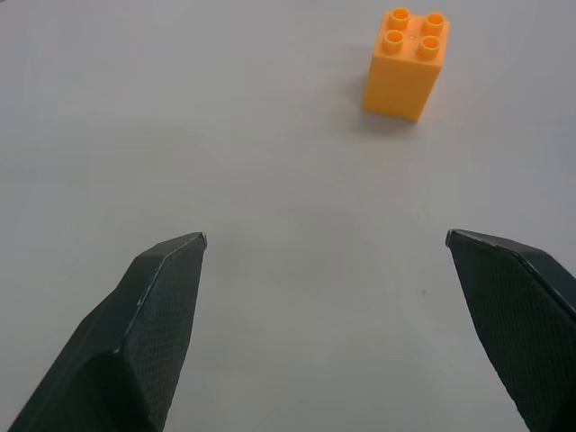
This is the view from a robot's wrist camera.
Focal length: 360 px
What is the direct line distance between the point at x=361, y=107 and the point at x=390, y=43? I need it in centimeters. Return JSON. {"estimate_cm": 3.7}
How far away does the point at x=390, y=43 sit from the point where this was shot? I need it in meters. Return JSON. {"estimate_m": 0.159}
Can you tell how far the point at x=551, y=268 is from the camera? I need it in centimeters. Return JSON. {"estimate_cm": 6.9}
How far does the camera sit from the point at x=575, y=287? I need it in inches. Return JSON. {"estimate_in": 2.5}
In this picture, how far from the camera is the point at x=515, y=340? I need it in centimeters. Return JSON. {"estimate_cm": 7.1}
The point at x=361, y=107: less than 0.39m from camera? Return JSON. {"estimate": true}
